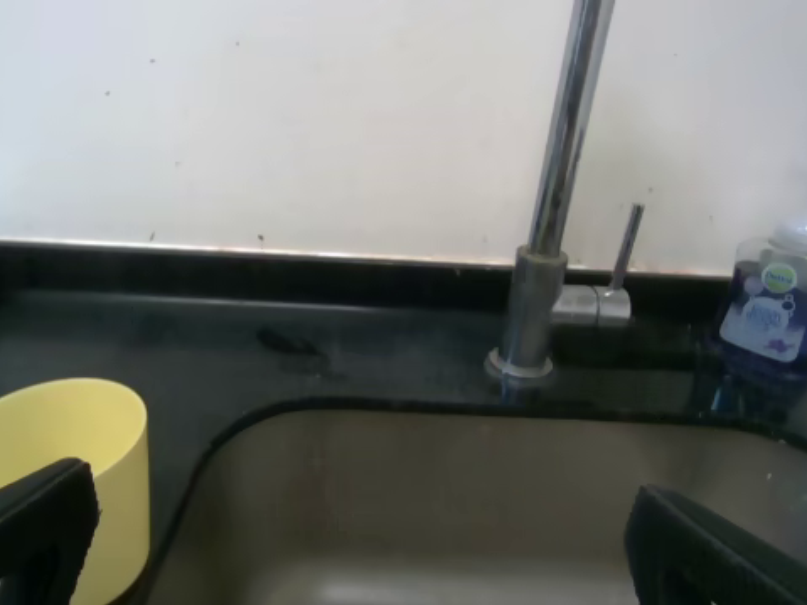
Left or right of the gripper: the tap at pixel (x=556, y=201)? right
How far are the gripper fingertips from the yellow cup at pixel (x=120, y=506) in centimeters? 16.7
If the hand keeps moving straight where it points, how far until the fingertips are level with the tap at pixel (x=556, y=201) in centimeters? 30.2
